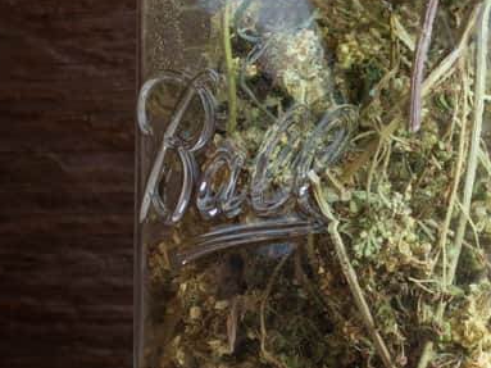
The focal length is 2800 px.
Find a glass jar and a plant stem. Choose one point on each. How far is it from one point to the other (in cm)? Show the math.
Glass jar: pixel (450, 146), depth ≈ 42.6 cm
Plant stem: pixel (473, 137), depth ≈ 42.6 cm
Offset across the image ≈ 0.4 cm
Depth offset = 42.6 - 42.6 = 0.0 cm
Total distance = √(offset across the image² + depth offset²) = √(0.4² + 0.0²) = 0.4 cm
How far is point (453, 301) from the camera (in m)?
0.428
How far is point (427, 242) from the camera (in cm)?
42.7
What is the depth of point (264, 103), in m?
0.436
